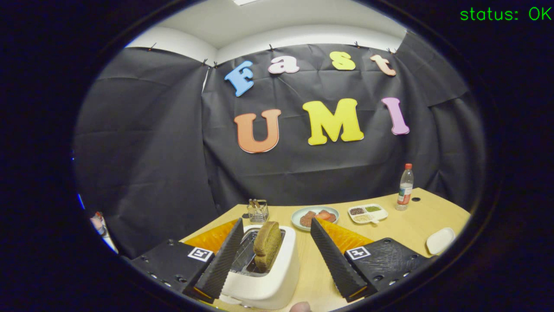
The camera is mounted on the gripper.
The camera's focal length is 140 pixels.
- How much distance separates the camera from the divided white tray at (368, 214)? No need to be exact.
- 46 cm
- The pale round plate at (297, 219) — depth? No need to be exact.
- 55 cm
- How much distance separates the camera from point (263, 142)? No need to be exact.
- 87 cm
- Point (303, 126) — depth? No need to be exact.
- 82 cm
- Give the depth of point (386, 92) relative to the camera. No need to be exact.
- 65 cm
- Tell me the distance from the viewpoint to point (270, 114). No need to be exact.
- 86 cm
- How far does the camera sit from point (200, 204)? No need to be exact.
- 76 cm
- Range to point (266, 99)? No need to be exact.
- 86 cm
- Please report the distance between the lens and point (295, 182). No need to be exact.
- 83 cm
